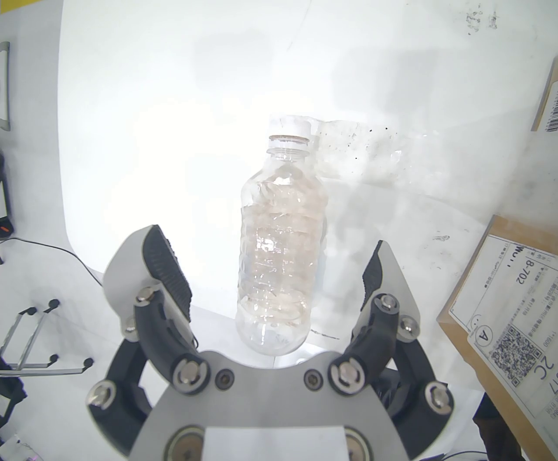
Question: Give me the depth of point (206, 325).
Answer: 105.8 cm

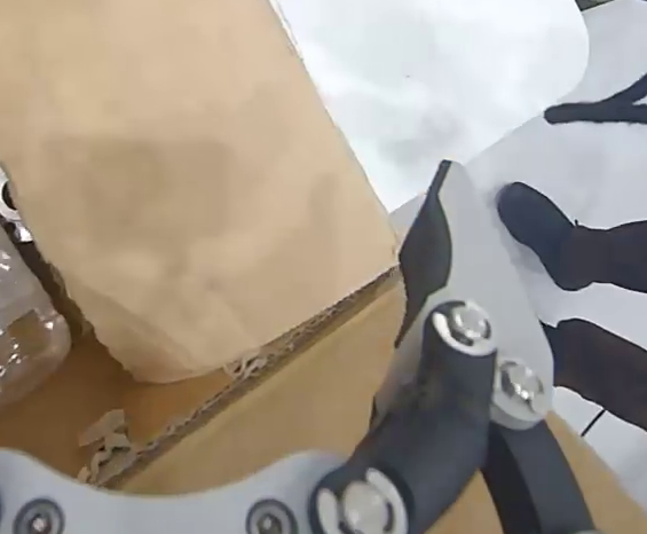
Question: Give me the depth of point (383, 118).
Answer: 40.8 cm

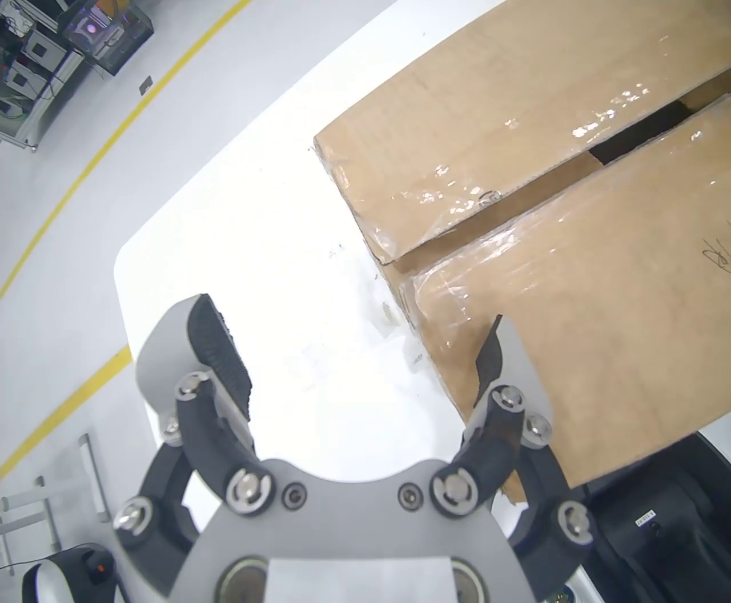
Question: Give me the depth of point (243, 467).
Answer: 6.4 cm

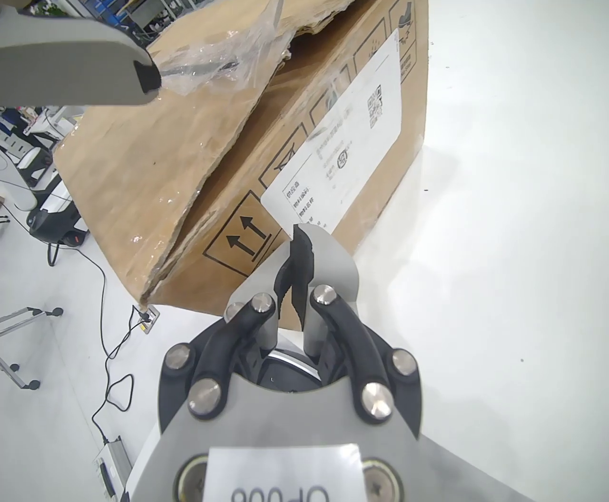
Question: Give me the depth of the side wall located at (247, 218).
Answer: 10.2 cm

